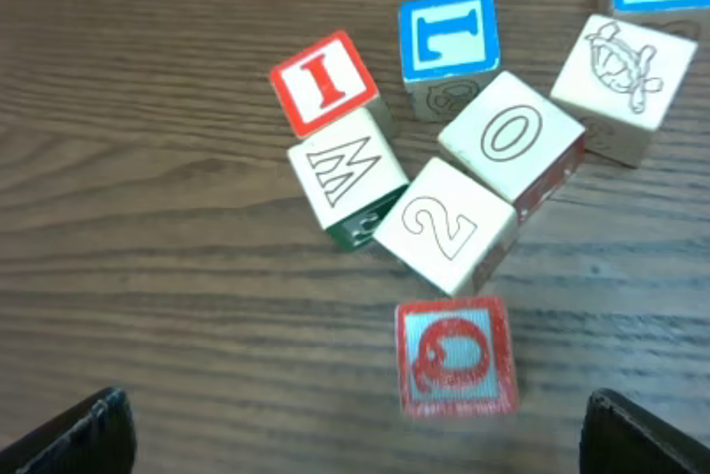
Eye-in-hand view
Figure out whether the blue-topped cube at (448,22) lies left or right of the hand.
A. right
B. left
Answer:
A. right
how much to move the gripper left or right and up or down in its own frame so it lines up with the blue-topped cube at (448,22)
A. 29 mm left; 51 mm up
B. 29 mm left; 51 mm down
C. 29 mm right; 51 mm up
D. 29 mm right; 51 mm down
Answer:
C. 29 mm right; 51 mm up
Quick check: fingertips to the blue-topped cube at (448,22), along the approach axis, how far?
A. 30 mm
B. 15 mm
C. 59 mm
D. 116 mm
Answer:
D. 116 mm
